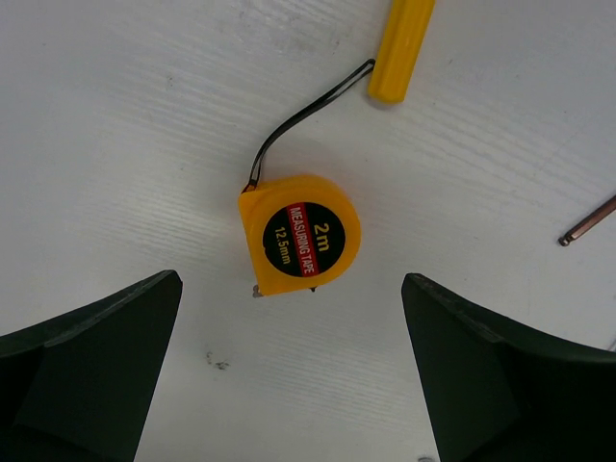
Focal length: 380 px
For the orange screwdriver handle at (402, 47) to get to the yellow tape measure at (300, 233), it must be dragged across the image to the left.
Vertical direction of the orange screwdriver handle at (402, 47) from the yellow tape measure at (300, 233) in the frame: up
